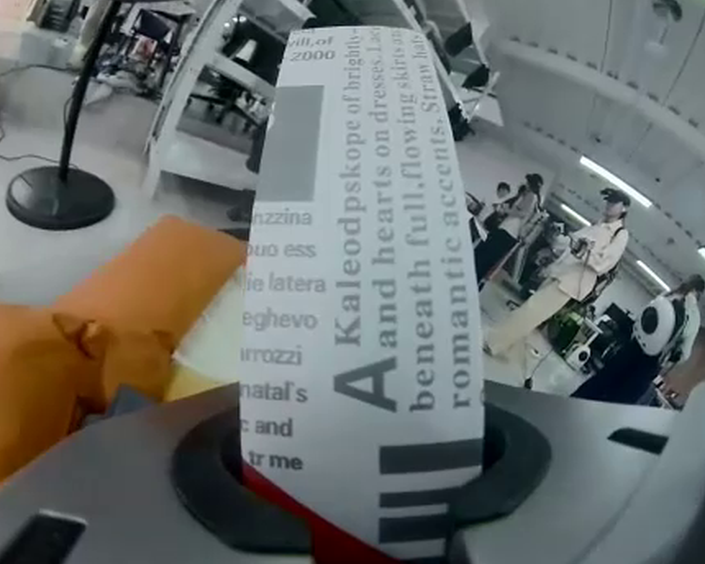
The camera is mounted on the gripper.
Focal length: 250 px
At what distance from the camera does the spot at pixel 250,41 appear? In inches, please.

Approximately 46.3 in.

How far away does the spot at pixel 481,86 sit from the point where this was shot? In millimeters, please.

1463 mm from the camera.

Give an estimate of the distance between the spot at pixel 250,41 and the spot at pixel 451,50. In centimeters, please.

144.3 cm or so.

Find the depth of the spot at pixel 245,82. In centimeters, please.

It's 80.3 cm away.

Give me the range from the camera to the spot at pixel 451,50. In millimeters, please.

Around 1190 mm.

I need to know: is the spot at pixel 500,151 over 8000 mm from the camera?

no

